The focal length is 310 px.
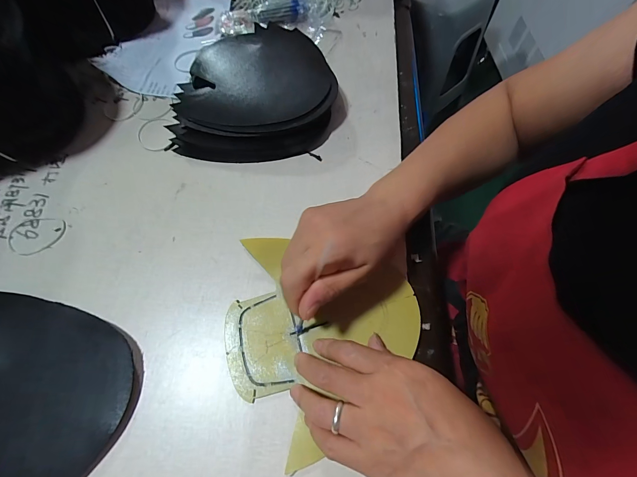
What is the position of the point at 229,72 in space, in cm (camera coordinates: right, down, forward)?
(-10.8, -20.2, 37.7)

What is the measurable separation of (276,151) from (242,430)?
0.288 m

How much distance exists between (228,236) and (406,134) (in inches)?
10.00

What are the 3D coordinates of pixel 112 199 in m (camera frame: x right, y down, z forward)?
(-0.237, -0.045, 0.355)

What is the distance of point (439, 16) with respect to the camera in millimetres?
948

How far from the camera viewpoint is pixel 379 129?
39.1 centimetres

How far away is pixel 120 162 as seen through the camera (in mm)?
377

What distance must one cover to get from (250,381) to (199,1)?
1.814 ft

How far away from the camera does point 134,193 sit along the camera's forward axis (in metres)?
0.360

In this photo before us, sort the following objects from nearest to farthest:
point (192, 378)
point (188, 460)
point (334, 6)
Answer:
point (188, 460)
point (192, 378)
point (334, 6)

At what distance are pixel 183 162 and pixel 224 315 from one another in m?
0.198

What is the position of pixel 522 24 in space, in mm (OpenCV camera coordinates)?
(746, -785, 1130)

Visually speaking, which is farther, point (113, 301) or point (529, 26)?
point (529, 26)

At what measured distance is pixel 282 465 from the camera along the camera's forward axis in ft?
0.802

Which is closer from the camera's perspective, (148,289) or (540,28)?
(148,289)

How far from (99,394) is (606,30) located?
1.631 ft

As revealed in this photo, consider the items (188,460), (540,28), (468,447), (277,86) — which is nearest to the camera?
(468,447)

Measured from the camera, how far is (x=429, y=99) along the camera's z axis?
1.193 m

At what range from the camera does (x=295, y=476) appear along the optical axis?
9.49 inches

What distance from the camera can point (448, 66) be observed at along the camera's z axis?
3.605 feet

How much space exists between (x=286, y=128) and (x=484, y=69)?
1.549m

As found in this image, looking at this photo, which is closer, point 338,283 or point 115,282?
point 338,283

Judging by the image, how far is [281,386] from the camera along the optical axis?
268 mm
